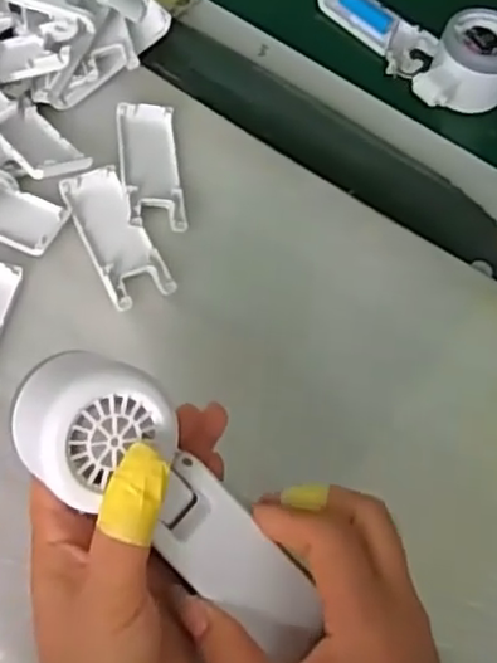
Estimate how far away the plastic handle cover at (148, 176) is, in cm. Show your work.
Edges: (159, 105), (175, 232)
Actual size ≈ 8.6 cm
Apparent size = √((175 - 159)² + (232 - 105)²) = 128 px
Focal length ≈ 810 px
Distance = focal length · actual size / apparent size = 810 · 8.6 / 128 = 54.4 cm
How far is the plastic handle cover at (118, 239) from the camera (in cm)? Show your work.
Edges: (63, 179), (128, 309)
Actual size ≈ 9.3 cm
Apparent size = √((128 - 63)² + (309 - 179)²) = 145 px
Distance = focal length · actual size / apparent size = 810 · 9.3 / 145 = 52.0 cm
